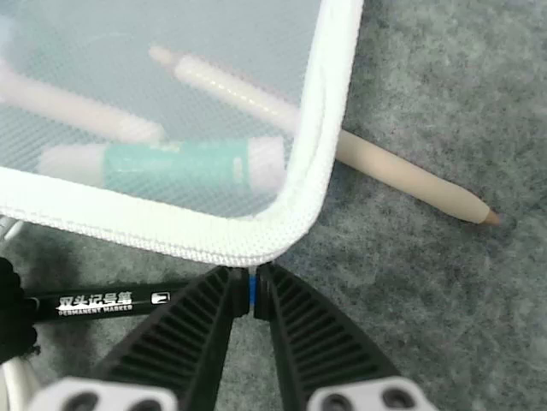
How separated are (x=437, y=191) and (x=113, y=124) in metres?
0.12

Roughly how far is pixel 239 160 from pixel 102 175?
0.05 m

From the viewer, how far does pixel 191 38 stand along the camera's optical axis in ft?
0.50

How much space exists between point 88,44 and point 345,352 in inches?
5.76

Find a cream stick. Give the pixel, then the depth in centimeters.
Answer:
(78, 112), 14.5 centimeters

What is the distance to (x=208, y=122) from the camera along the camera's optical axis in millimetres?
144

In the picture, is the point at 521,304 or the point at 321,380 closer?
the point at 321,380

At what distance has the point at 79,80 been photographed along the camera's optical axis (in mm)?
148

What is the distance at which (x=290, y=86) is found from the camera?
14.7 cm

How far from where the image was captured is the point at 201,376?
0.09 meters

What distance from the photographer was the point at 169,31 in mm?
152

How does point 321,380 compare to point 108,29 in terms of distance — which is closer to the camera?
point 321,380

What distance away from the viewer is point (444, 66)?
0.15 meters

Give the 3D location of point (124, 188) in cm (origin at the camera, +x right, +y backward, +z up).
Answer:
(-5.4, -13.3, 0.6)

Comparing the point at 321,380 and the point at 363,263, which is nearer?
the point at 321,380

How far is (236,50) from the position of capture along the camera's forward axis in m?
0.15

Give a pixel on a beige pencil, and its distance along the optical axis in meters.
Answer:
(410, 175), 0.135 meters

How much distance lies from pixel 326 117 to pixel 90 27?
10.4 centimetres

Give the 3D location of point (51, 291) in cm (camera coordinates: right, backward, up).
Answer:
(-7.9, -13.2, -2.9)

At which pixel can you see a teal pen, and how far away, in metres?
(172, 163), 0.136 metres
